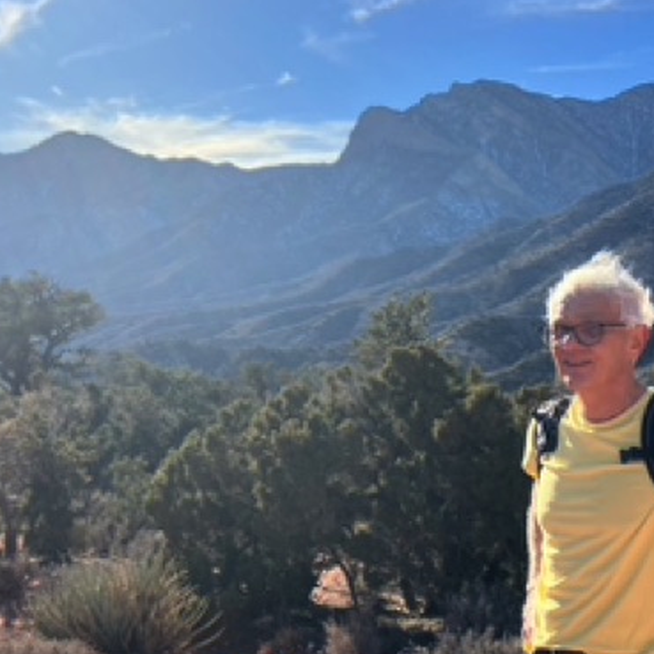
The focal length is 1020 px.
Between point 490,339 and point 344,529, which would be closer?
point 344,529

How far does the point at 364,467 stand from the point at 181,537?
6.56 ft

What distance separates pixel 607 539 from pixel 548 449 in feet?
1.23

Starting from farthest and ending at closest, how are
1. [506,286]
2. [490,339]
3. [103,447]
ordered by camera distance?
[506,286] > [490,339] > [103,447]

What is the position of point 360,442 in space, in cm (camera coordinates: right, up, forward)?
(31, -105, 929)

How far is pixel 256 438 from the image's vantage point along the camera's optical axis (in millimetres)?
9873

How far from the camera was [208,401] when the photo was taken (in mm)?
22214

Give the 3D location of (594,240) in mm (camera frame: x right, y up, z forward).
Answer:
(15614, 5023, 60725)

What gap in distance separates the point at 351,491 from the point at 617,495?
6.83 m

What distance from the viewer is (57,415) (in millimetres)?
16930

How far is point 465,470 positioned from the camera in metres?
8.54

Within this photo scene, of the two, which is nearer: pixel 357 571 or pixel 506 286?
pixel 357 571

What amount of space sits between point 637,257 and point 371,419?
48.9 m

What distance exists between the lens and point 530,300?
53322 millimetres

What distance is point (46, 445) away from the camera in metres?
12.6

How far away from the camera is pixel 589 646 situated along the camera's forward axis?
2.44m

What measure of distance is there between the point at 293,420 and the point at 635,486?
747 cm

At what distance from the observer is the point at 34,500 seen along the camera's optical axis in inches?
484

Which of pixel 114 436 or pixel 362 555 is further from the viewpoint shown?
pixel 114 436

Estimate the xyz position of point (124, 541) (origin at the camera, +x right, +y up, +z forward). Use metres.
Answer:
(-2.38, -2.52, 11.85)

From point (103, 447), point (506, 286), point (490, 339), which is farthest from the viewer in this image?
point (506, 286)

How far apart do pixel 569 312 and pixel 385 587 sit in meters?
7.30

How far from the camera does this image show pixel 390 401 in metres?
9.35
